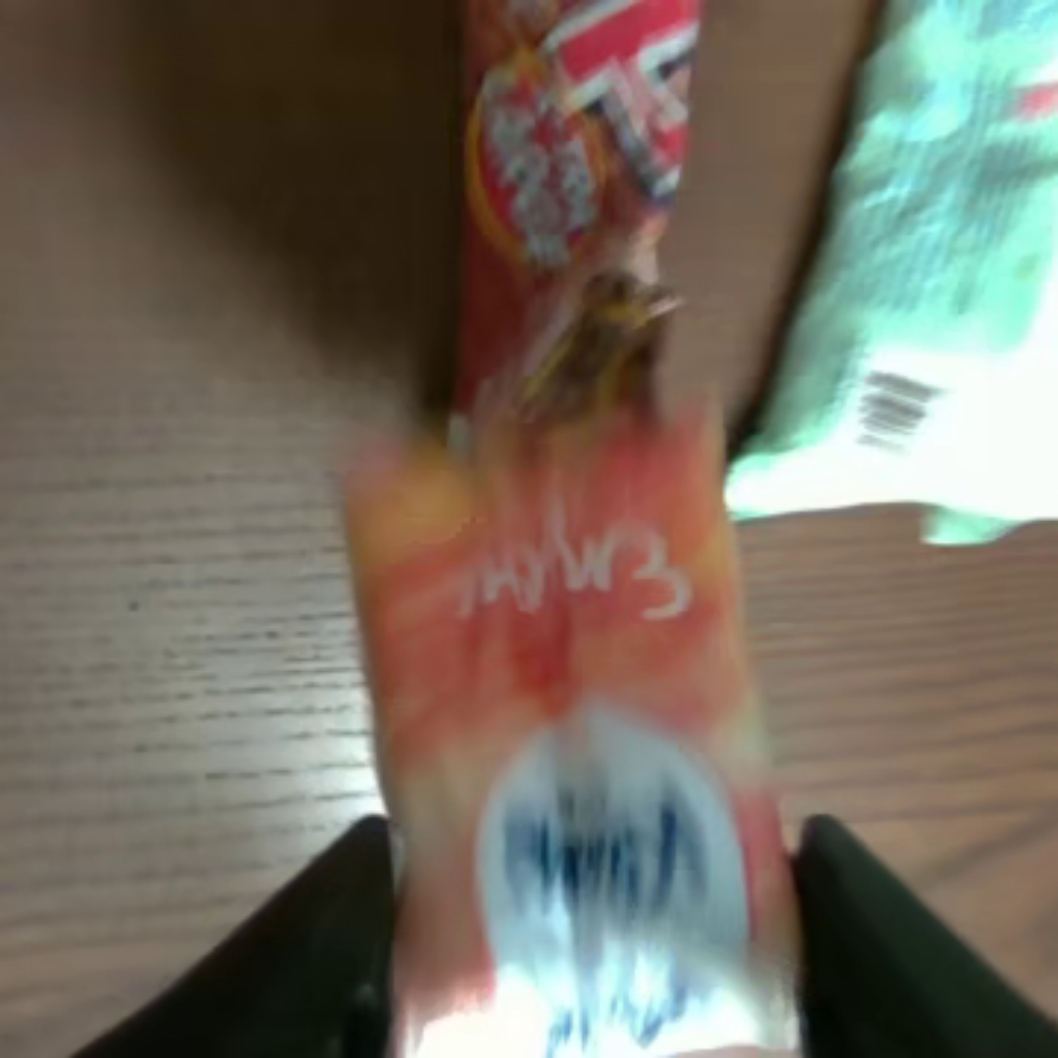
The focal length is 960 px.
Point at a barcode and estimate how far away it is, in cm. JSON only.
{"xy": [897, 398], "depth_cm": 16.3}
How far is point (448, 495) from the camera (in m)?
0.084
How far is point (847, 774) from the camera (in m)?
0.226
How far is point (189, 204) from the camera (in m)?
0.156
